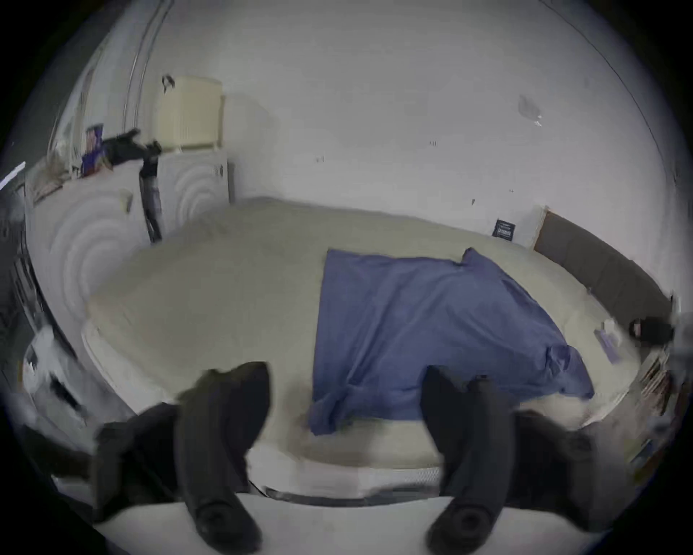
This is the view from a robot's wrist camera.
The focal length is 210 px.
Prompt: Estimate the camera's range to the spot at pixel (481, 201).
Response: approximately 106.6 cm

Prompt: need distance the spot at pixel (440, 204) to the spot at pixel (189, 293)
Response: approximately 128.7 cm

Prompt: For this image, determine the depth of the spot at pixel (351, 244).
Response: approximately 64.7 cm

Prompt: Give me the depth of the spot at pixel (430, 137).
Response: approximately 92.9 cm

Prompt: Checking: how far is the spot at pixel (452, 231) from my camera right now?
Response: approximately 100.7 cm

